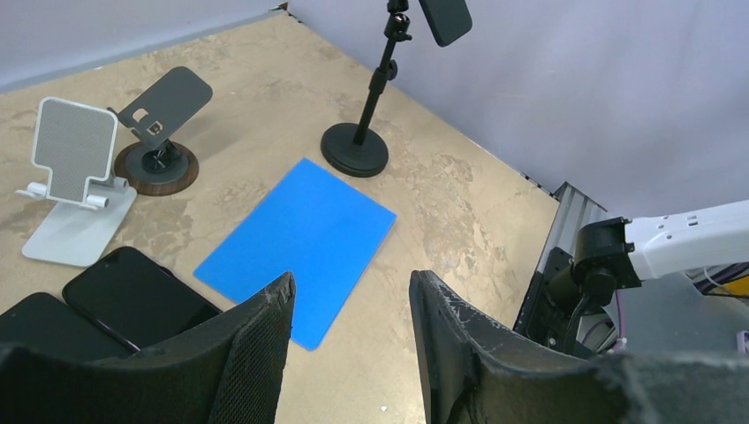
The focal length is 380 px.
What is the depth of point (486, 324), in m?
0.095
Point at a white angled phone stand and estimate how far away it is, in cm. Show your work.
Pixel: (84, 174)
Edges: (57, 262), (99, 108)
Apparent span = sqrt((99 - 57)**2 + (262 - 108)**2) = 160 px
Actual span ~ 15.9 cm
Distance from the camera = focal length * actual span / apparent span = 380 * 15.9 / 160 = 37.8 cm
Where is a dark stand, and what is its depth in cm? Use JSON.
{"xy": [354, 149], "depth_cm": 60.3}
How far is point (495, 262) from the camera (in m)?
0.583
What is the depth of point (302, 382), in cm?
39.0
